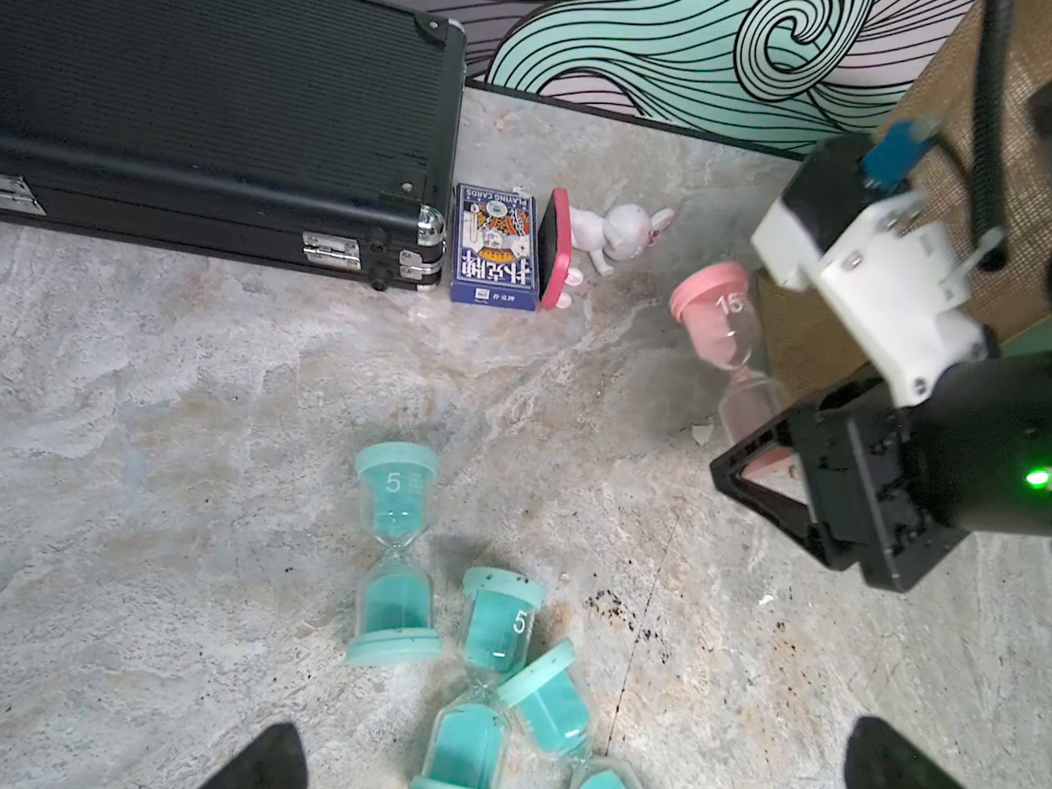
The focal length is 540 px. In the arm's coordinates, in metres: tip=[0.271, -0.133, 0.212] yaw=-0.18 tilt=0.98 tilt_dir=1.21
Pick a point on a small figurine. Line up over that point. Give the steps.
Small figurine: pixel (613, 232)
Spot straight below the gripper: (469, 738)
Offset right in the picture ≈ 0.077 m
Offset up in the picture ≈ 0.304 m
Picture right, in the arm's axes = (cos(yaw), sin(yaw)) = (cos(-0.18), sin(-0.18)) = (0.984, -0.179)
Picture up, in the arm's axes = (-sin(yaw), cos(yaw)) = (0.179, 0.984)
Move = offset right × picture right + offset up × picture up = 0.077 × (0.984, -0.179) + 0.304 × (0.179, 0.984) = (0.130, 0.285) m
New position = tip + move = (0.271, -0.133) + (0.130, 0.285) = (0.401, 0.152) m
Length of the move = √(0.130² + 0.285²) = 0.313 m
Lined up already (within 0.02 m)? 0.313 ≥ 0.02, so no
